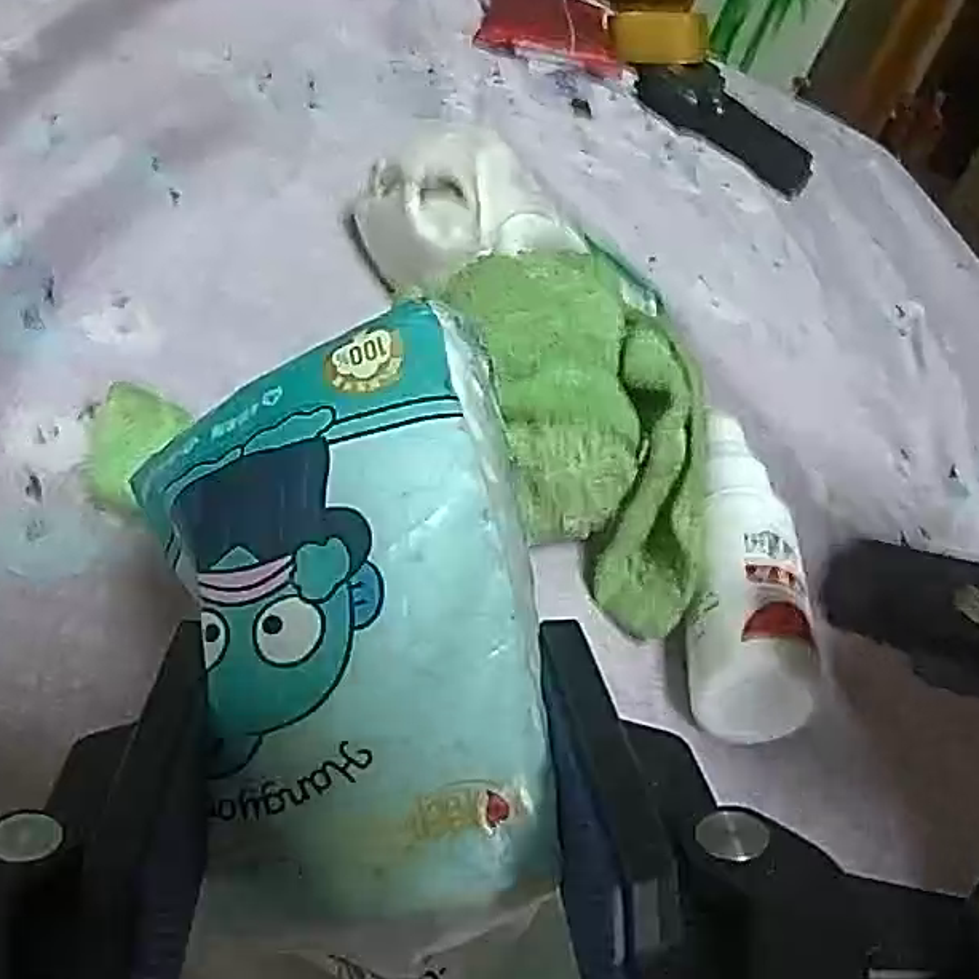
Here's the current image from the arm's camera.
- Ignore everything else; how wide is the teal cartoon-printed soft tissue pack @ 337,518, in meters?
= 0.038
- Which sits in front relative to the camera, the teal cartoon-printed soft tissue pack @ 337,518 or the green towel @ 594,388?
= teal cartoon-printed soft tissue pack
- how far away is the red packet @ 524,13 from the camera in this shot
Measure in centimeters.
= 57.3
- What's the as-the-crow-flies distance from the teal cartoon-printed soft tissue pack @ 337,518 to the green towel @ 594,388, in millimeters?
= 109
